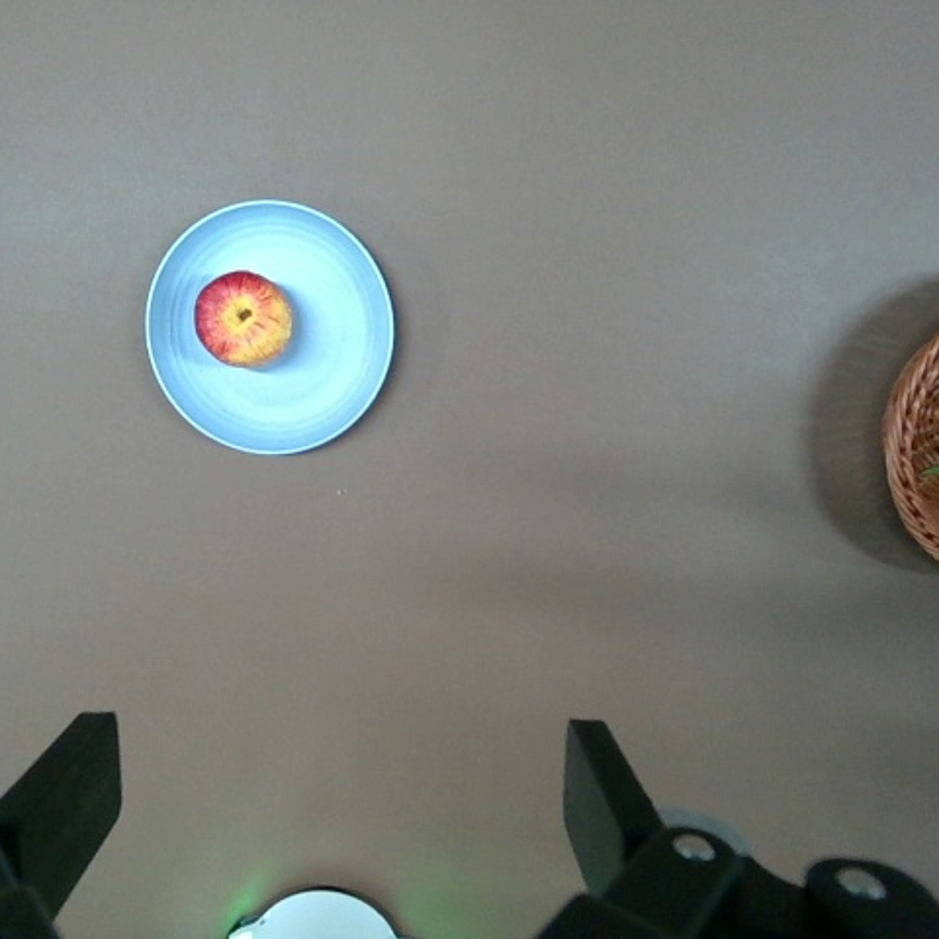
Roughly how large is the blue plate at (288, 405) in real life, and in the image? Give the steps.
Real size: about 19.9 cm
Opposite edges: (269, 202), (269, 452)
Apparent size = 452 - 202 = 250 px
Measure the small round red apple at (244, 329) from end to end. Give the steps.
Real size: about 6.9 cm
Opposite edges: (244, 270), (244, 364)
Apparent size = 364 - 270 = 94 px
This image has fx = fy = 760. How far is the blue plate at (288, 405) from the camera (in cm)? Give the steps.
Distance from the camera = focal length * real size / apparent size = 760 * 19.9 / 250 = 60.5 cm
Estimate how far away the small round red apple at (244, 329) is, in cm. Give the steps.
Distance from the camera = focal length * real size / apparent size = 760 * 6.9 / 94 = 55.8 cm
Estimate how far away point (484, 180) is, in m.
0.60
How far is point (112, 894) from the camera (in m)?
0.74
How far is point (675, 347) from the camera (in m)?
0.62
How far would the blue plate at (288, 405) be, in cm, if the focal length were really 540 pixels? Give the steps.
Distance from the camera = focal length * real size / apparent size = 540 * 19.9 / 250 = 43.0 cm
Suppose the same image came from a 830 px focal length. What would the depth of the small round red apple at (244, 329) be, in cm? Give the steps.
Distance from the camera = focal length * real size / apparent size = 830 * 6.9 / 94 = 60.9 cm
